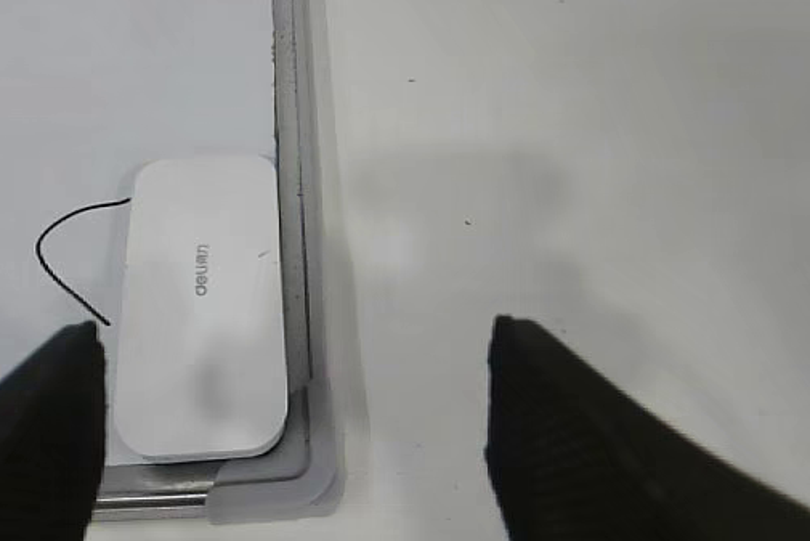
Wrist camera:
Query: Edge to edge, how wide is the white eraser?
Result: My estimate is 2.4in.
